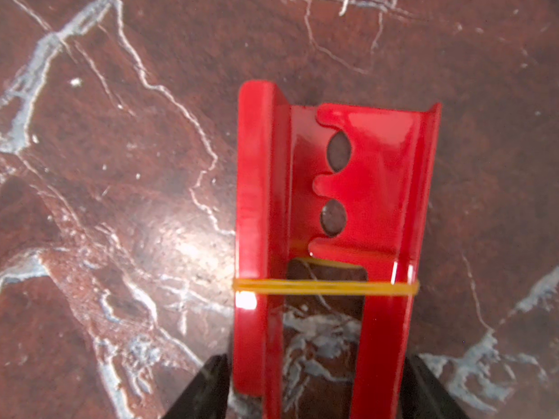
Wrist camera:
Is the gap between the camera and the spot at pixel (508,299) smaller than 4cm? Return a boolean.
false
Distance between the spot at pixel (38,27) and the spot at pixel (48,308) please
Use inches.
around 4in
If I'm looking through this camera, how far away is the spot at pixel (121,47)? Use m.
around 0.10m
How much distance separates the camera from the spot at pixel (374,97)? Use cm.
around 9cm
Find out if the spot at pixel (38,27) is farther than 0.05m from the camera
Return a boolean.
true
